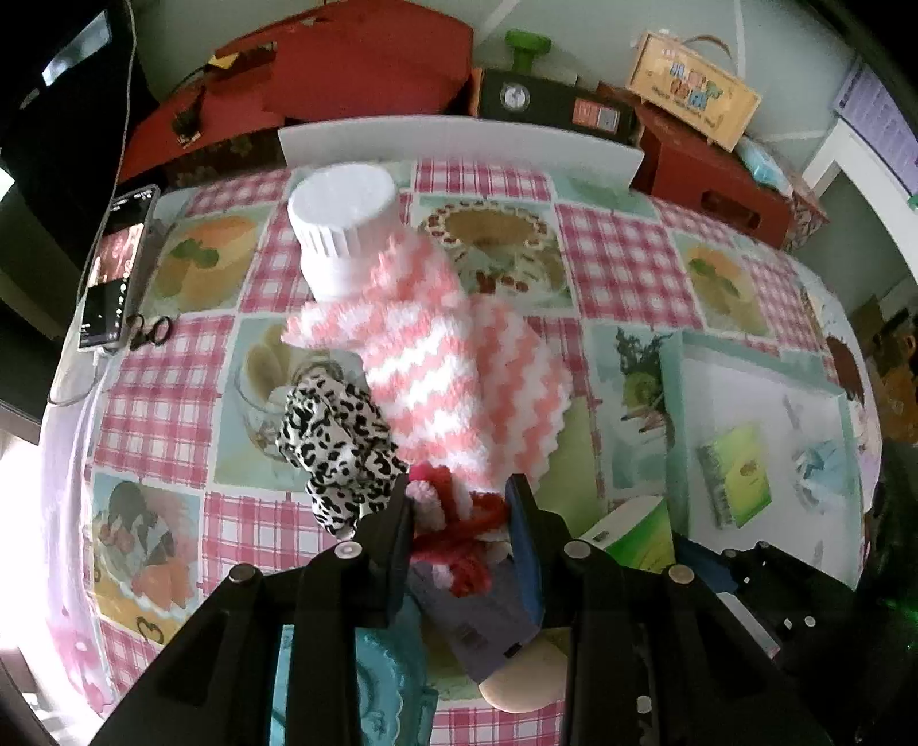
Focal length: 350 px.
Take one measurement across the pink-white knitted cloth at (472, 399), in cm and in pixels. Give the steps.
Real size ≈ 11.9 cm
Edge pixels: (363, 289), (544, 471)
Size in pixels = √((544 − 363)² + (471 − 289)²) = 257 px
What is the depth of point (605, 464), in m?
0.200
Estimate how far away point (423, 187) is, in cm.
27.1
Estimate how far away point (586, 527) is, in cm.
16.6
